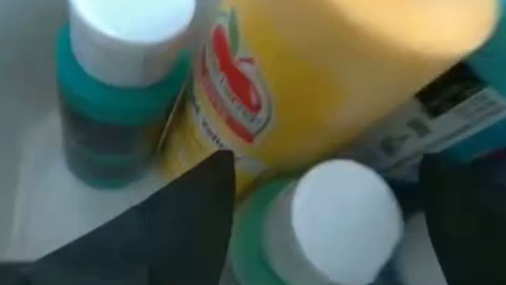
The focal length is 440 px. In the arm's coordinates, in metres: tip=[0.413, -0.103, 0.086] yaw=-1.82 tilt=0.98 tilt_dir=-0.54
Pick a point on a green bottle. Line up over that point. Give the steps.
Green bottle: at (311, 232)
Spot straight below the gripper: (336, 187)
Gap right in the image ~ -0.010 m
Gap up in the image ~ -0.014 m
Image right, in the arm's axes = (cos(yaw), sin(yaw)) = (cos(-1.82), sin(-1.82)) = (-0.247, -0.969)
Image up, in the arm's axes = (-sin(yaw), cos(yaw)) = (0.969, -0.247)
Move = gap right * image right + gap up * image up = -0.010 * (-0.247, -0.969) + (-0.014) * (0.969, -0.247) = (-0.011, 0.013) m
New position = tip + move = (0.413, -0.103) + (-0.011, 0.013) = (0.402, -0.090) m
Length of the move = sqrt((-0.011)**2 + 0.013**2) = 0.017 m
Lined up before moving (within 0.02 m)? 0.017 < 0.02, so yes
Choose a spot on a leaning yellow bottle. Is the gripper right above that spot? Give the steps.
Leaning yellow bottle: at (353, 41)
Spot straight below the gripper: (336, 187)
Gap right in the image ~ -0.018 m (measured parallel to the ground, though from here the point appears right of the landing spot)
Gap up in the image ~ 0.007 m
Image right, in the arm's axes = (cos(yaw), sin(yaw)) = (cos(-1.82), sin(-1.82)) = (-0.247, -0.969)
Image up, in the arm's axes = (-sin(yaw), cos(yaw)) = (0.969, -0.247)
Move = gap right * image right + gap up * image up = -0.018 * (-0.247, -0.969) + 0.007 * (0.969, -0.247) = (0.011, 0.016) m
New position = tip + move = (0.413, -0.103) + (0.011, 0.016) = (0.424, -0.087) m
Length of the move = sqrt(0.011**2 + 0.016**2) = 0.019 m
Lined up (within 0.02 m)? 0.019 < 0.02, so yes
